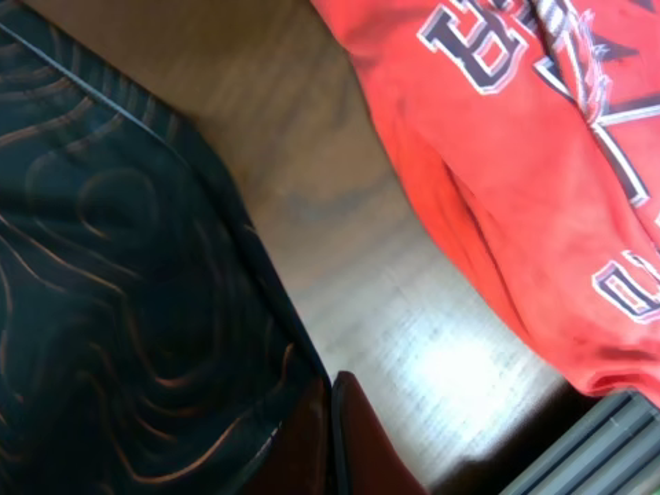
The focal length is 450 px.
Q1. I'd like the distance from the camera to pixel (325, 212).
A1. approximately 24.0cm

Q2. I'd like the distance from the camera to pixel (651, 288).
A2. approximately 24.0cm

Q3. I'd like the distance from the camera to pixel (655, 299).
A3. approximately 24.2cm

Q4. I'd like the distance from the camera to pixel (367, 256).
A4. approximately 24.6cm

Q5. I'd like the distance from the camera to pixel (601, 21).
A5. approximately 20.4cm

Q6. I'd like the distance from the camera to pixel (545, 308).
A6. approximately 24.0cm

